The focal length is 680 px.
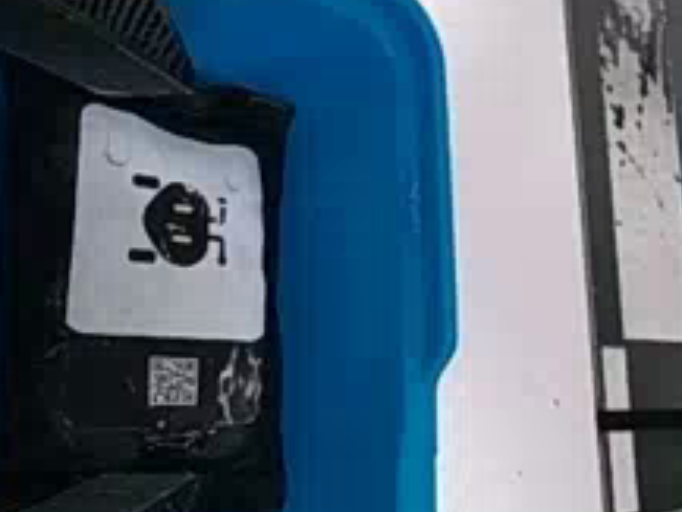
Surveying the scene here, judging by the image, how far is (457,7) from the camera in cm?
35.0

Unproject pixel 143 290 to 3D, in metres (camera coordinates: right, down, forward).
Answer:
(-0.054, 0.010, 0.199)

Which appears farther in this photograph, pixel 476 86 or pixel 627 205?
pixel 627 205

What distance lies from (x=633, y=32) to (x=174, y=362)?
2139 mm

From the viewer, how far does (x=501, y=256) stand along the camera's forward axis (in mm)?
335

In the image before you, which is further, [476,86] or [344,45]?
[476,86]

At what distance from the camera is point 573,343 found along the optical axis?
35.7 cm

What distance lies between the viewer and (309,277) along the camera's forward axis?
0.23 metres

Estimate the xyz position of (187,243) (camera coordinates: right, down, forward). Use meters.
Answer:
(-0.044, -0.003, 0.209)

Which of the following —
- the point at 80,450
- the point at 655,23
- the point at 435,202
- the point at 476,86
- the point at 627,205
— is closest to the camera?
the point at 80,450

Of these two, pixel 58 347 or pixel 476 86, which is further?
pixel 476 86

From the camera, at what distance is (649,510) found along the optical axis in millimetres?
1612

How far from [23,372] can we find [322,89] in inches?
4.94

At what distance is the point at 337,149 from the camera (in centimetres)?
23.4

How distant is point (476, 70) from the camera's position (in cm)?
35.0

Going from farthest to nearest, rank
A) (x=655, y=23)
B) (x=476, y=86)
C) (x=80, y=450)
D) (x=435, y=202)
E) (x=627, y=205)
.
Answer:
(x=655, y=23), (x=627, y=205), (x=476, y=86), (x=435, y=202), (x=80, y=450)

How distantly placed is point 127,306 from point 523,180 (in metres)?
0.23

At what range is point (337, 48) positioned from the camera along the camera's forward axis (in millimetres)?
227

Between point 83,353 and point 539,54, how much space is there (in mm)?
304

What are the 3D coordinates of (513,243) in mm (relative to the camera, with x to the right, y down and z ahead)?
(89, -7, 344)

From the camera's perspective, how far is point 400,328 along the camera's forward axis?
8.04 inches

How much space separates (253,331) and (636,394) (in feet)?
5.51

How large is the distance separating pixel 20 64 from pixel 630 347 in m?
1.73
